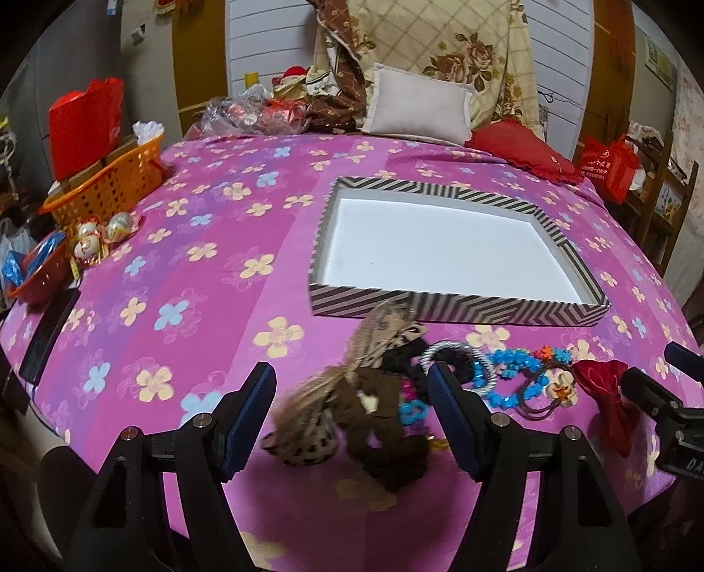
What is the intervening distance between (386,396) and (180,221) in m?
0.387

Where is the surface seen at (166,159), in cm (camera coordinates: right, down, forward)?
(-52.1, -38.3, 55.4)

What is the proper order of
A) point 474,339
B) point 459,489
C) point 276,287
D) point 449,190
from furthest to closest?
point 449,190 → point 276,287 → point 474,339 → point 459,489

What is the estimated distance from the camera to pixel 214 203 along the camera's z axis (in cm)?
38.1

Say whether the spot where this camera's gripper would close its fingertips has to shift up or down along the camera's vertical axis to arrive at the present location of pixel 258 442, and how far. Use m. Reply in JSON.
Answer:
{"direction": "down", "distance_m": 0.064}

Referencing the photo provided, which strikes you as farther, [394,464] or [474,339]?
[474,339]

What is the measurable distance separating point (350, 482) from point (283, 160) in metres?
0.576

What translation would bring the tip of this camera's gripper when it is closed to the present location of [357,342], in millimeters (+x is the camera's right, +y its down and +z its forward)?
(4, -3, 51)

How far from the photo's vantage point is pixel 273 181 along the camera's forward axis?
1.381 ft

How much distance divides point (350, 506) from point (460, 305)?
6.67 inches

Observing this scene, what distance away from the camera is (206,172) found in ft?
1.631

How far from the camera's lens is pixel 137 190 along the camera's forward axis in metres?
0.411

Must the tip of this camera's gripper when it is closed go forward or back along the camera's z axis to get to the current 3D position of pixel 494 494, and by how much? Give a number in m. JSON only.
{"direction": "back", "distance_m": 0.087}

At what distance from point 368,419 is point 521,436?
0.098m

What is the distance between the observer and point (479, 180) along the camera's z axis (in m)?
0.498

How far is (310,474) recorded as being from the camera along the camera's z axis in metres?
0.142

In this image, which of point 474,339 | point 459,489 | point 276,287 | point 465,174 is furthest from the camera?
point 465,174

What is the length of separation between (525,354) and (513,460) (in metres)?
0.163

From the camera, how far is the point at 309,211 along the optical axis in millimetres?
360

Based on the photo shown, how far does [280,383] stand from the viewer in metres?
0.187

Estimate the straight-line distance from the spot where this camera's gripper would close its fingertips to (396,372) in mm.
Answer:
48

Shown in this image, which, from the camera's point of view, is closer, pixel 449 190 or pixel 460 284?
pixel 460 284

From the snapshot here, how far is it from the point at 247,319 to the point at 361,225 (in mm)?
184

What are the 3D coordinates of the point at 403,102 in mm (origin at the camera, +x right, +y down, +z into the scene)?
(190, -713, 803)

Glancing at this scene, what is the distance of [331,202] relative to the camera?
32.0 centimetres

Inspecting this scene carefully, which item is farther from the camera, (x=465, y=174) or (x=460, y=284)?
(x=465, y=174)

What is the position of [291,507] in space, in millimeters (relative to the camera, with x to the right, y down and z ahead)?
(-37, 130, 125)
